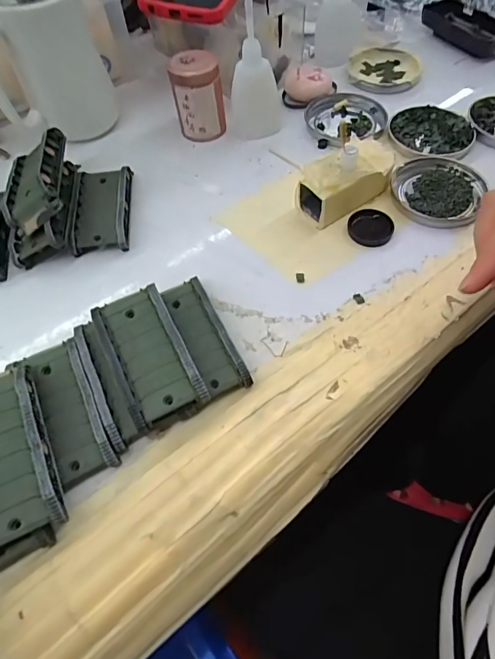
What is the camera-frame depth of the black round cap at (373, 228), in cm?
34.4
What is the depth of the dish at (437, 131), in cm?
40.4
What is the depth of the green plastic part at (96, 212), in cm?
35.3
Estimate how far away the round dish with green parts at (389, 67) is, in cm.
47.7
